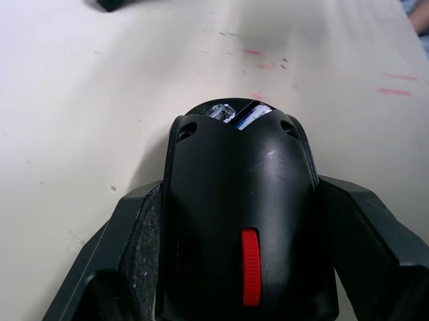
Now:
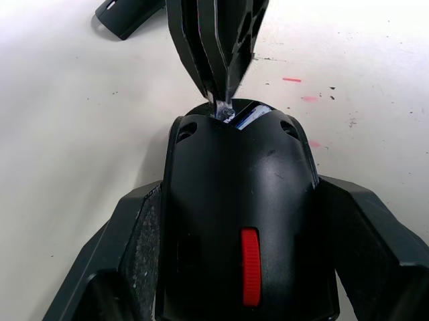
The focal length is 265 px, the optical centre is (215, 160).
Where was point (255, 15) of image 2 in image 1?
moved
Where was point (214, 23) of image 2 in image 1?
out of view
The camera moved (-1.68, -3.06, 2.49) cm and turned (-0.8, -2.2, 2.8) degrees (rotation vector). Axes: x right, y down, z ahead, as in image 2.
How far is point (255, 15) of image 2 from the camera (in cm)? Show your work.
In image 1: it moved, so can't triangulate
Estimated depth ~ 8.3 cm
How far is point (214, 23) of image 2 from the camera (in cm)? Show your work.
In image 1: out of view, so can't triangulate
Estimated depth ~ 7.6 cm
